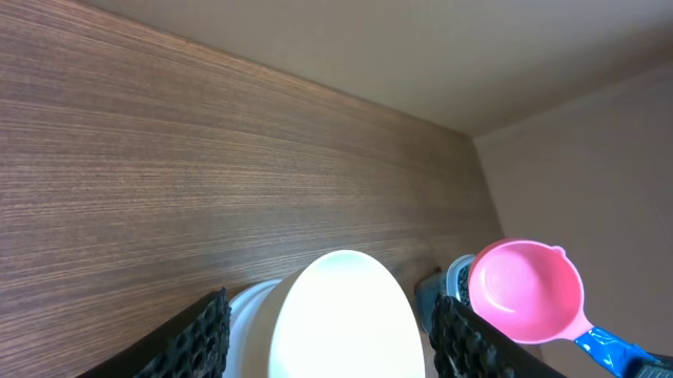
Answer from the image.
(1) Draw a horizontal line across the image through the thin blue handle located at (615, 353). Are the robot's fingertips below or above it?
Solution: above
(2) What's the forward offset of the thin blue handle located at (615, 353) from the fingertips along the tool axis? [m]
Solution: 0.087
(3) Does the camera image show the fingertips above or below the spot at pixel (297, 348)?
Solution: above
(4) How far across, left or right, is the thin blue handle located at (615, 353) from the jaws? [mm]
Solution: right: 189
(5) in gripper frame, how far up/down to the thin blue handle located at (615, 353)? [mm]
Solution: down: 128
